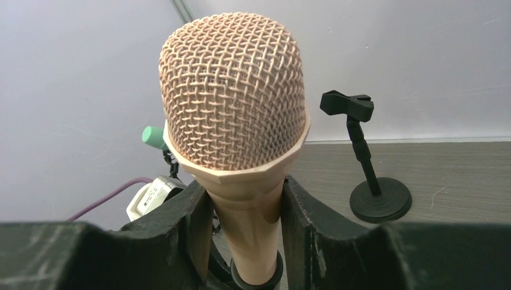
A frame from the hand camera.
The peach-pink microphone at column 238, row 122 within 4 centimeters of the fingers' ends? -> nope
